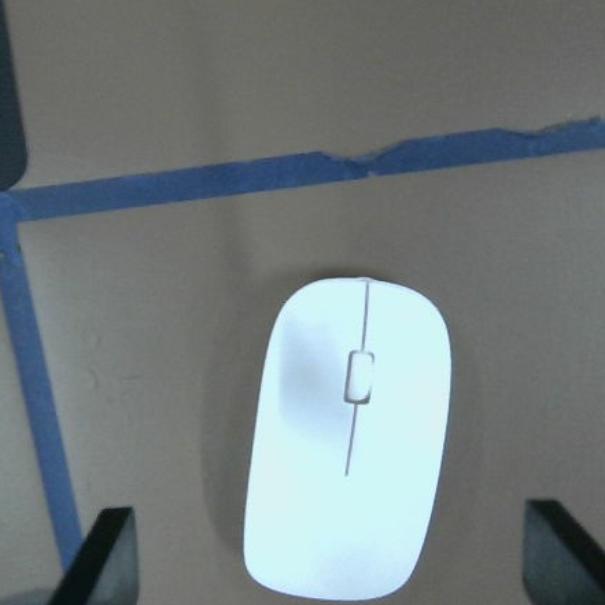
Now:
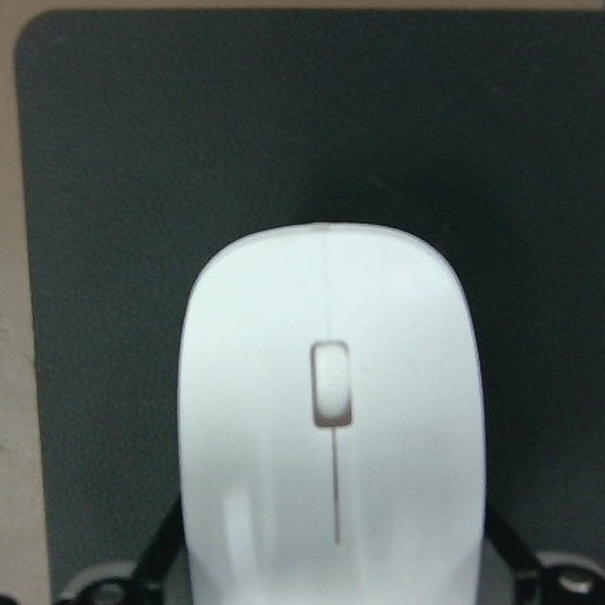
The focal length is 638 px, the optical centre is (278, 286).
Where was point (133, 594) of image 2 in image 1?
on the gripper
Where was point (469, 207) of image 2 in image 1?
out of view
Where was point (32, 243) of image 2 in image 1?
out of view
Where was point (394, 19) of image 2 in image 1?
out of view
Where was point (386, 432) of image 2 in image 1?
out of view
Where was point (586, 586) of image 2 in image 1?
on the gripper
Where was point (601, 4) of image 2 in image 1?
out of view
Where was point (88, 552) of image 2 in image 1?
out of view
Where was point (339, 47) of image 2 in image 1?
out of view
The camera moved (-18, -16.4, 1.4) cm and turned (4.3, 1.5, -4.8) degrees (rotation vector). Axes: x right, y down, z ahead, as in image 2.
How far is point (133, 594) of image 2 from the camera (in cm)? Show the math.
Same point in image 1: it moves with the camera, so can't triangulate
Depth by eye: about 10.7 cm
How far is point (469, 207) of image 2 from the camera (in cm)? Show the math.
Same point in image 1: out of view, so can't triangulate
Depth by eye: about 15.3 cm
